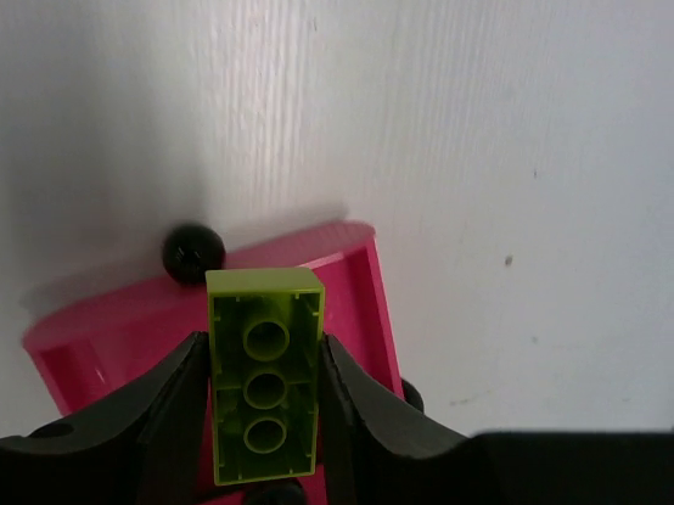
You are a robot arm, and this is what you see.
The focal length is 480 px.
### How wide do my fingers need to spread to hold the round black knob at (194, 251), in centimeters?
2.9 cm.

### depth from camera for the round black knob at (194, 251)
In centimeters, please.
22.1 cm.

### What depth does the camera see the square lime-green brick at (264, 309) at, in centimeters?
13.2 cm.

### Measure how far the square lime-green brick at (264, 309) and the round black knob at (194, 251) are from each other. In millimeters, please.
99 mm.

